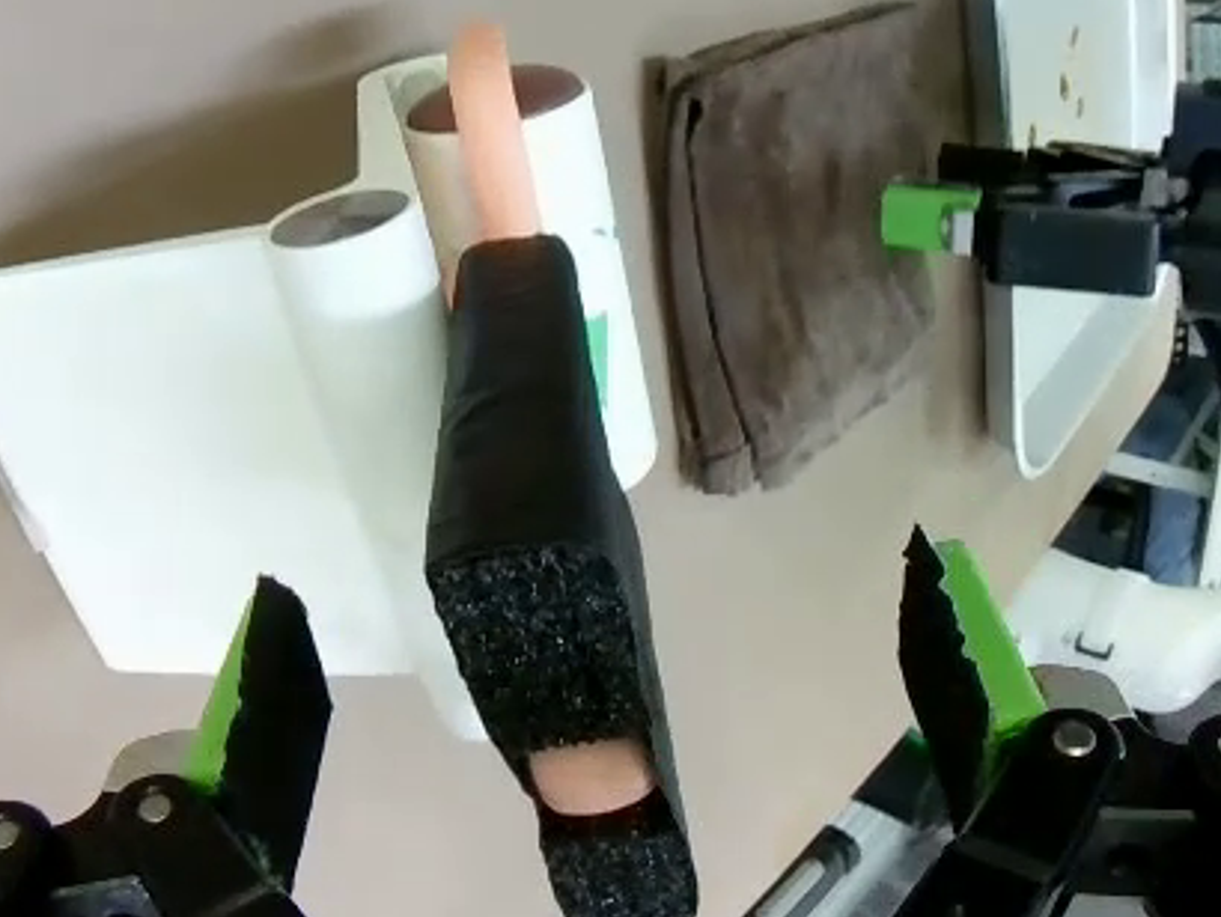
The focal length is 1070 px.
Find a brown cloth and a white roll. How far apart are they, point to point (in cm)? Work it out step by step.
Brown cloth: pixel (799, 320), depth: about 39.9 cm
White roll: pixel (355, 269), depth: about 15.8 cm
Gap across the image: about 11.1 cm
Depth gap = 39.9 - 15.8 = 24.1 cm
Straight-line distance = sqrt(gap across the image^2 + depth gap^2) = sqrt(11.1^2 + 24.1^2) = 26.5 cm
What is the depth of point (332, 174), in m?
0.256
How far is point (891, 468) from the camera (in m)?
0.504
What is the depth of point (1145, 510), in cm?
230.7
